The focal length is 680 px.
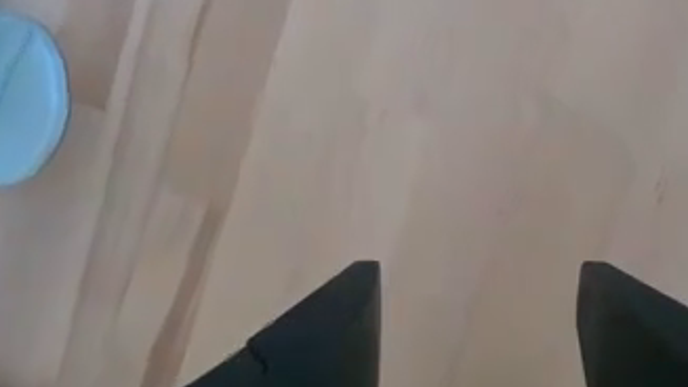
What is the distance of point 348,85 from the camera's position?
341 mm

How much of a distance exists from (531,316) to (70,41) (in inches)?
11.85

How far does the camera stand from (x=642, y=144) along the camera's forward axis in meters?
0.287

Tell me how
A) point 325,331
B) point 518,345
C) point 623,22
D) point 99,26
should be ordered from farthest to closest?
1. point 99,26
2. point 518,345
3. point 623,22
4. point 325,331

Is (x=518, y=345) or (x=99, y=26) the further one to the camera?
(x=99, y=26)

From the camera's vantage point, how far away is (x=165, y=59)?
384 millimetres

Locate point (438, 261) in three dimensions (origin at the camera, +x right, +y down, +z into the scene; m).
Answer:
(0.046, 0.033, 0.326)

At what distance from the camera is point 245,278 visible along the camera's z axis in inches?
14.50

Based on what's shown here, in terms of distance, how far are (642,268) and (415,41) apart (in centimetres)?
14.9

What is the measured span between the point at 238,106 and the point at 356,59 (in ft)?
0.230

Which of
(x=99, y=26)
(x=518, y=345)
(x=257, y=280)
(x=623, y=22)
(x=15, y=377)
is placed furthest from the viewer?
(x=15, y=377)

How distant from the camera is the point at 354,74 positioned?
34.0cm

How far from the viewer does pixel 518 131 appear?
30.8cm

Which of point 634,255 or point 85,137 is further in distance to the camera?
point 85,137

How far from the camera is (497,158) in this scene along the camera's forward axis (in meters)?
0.313

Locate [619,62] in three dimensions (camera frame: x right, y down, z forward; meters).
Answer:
(0.122, -0.058, 0.289)

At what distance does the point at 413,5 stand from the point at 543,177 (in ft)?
0.342

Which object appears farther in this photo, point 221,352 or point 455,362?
point 221,352

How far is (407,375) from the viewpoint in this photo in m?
0.334

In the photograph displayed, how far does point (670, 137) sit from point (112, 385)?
0.327 m

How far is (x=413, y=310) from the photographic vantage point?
33.2 centimetres

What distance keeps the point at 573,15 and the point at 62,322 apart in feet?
1.090

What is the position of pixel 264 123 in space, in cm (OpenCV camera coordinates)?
(-4.1, -3.7, 36.1)
